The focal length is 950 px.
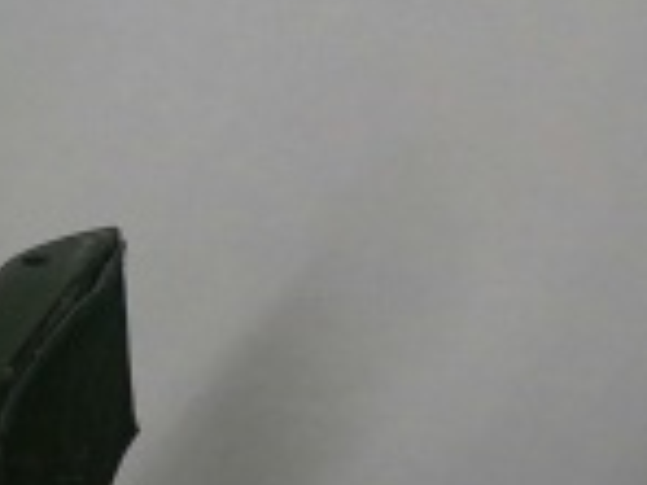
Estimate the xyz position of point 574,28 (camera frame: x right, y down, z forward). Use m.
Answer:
(0.048, -0.041, 0.182)

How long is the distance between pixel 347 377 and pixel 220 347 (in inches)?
0.83

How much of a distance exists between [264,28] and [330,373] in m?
0.064

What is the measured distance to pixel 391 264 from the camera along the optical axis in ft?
0.529

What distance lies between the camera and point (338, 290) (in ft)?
0.520

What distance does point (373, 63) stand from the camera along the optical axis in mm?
173

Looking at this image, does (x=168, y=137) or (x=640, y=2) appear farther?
(x=640, y=2)

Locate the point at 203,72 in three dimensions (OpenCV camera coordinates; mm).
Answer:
(-21, -30, 168)

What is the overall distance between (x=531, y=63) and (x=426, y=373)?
0.064 m

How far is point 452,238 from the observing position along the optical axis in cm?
16.4

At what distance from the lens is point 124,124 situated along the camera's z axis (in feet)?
0.533

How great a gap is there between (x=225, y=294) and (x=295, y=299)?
0.012 metres

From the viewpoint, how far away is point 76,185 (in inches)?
6.21

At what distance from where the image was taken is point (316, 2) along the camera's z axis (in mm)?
176

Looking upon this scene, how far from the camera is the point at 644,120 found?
0.178 m

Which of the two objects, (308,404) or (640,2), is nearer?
(308,404)

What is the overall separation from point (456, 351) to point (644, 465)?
37 millimetres

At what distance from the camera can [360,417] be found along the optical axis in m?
0.152

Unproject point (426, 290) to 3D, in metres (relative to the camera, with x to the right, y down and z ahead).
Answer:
(0.018, 0.008, 0.161)

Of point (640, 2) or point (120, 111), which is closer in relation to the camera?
point (120, 111)

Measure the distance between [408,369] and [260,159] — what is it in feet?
0.144
